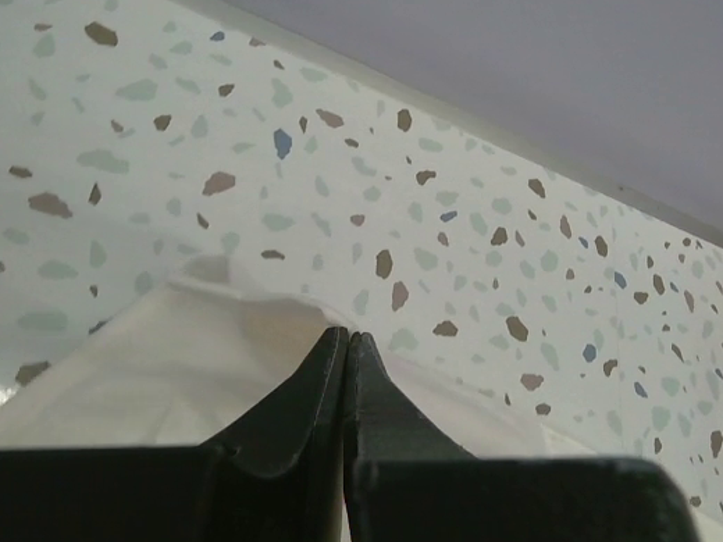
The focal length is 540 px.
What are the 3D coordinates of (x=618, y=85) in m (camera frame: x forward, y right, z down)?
(0.387, 0.189, -0.137)

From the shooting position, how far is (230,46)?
358 millimetres

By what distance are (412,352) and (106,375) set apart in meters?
0.176

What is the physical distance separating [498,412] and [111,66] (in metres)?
0.325

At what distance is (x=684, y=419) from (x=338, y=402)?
44.4 cm

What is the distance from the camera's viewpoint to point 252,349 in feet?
0.974

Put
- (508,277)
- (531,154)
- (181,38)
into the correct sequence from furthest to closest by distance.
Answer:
(531,154) > (508,277) > (181,38)

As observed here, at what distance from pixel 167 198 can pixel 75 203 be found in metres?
0.047

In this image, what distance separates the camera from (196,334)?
292mm

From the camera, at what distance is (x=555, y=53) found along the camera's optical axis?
37.0cm

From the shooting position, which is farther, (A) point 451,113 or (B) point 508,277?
(A) point 451,113

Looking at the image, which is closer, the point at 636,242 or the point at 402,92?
the point at 402,92

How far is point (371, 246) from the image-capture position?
1.178 feet

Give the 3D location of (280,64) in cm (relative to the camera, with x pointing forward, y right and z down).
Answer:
(37.2, -5.6, -14.3)

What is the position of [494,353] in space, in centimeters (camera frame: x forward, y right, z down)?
(37.5, 9.2, 5.7)

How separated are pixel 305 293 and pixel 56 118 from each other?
0.168 m

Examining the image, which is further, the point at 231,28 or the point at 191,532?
the point at 231,28

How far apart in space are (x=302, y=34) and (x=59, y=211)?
0.208m

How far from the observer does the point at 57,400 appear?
0.850ft

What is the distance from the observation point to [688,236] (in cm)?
51.6

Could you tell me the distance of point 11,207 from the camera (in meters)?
0.276

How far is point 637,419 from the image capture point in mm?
415

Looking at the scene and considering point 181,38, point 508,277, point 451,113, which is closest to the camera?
point 181,38
